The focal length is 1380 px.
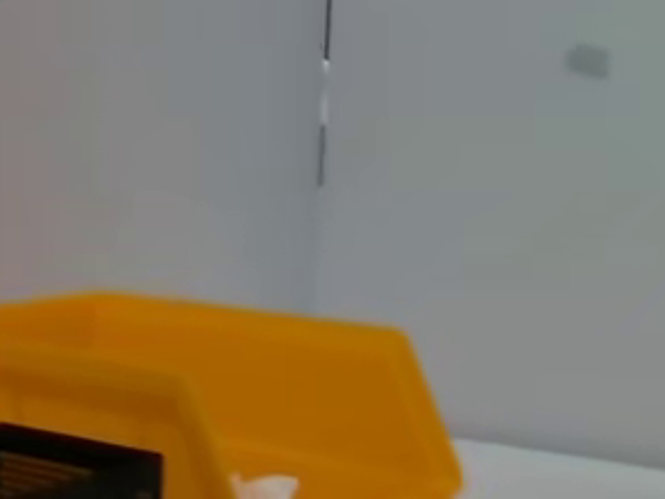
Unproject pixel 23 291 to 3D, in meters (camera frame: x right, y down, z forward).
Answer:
(-0.161, 0.021, 0.747)

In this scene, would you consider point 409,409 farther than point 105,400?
Yes

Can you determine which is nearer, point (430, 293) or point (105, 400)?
point (105, 400)

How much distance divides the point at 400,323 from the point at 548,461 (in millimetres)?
144

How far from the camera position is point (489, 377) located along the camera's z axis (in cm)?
92.7

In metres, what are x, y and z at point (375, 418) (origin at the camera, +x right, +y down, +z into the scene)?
(0.018, 0.072, 0.593)

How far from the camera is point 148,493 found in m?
0.405

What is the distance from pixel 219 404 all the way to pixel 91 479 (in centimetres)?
25.4

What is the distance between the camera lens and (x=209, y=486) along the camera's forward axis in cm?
48.2

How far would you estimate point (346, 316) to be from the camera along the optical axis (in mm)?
979

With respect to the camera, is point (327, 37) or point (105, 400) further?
point (327, 37)

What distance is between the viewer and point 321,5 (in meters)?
0.968

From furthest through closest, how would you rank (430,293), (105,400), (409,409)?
(430,293), (409,409), (105,400)

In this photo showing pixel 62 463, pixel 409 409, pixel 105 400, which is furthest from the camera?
pixel 409 409

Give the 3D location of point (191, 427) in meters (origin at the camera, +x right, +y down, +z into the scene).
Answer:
(-0.048, 0.061, 0.486)

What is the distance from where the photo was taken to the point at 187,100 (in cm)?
84.8

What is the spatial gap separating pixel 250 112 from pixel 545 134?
194 mm

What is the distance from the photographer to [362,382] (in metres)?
0.596

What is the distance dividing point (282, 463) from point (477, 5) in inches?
16.35

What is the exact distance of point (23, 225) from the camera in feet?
2.435

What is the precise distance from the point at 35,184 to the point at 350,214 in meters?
0.281

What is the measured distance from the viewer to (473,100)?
3.031 feet

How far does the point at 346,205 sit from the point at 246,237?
0.291 ft
